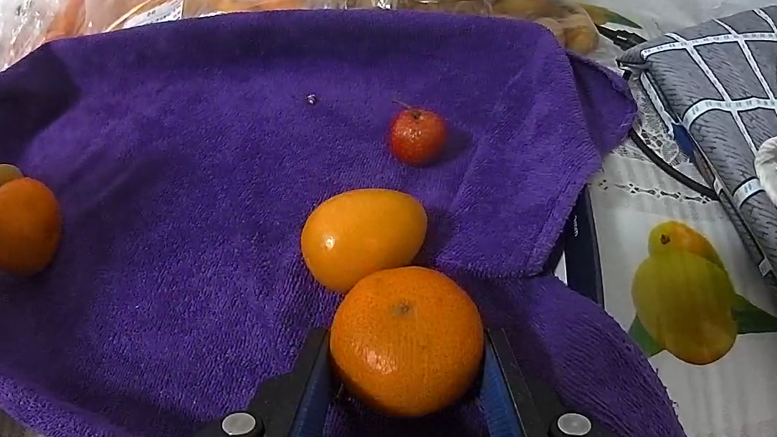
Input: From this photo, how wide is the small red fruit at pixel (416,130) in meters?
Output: 0.022 meters
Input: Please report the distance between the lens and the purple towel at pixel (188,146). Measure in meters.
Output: 0.190 meters
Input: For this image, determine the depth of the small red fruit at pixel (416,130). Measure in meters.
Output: 0.166 meters
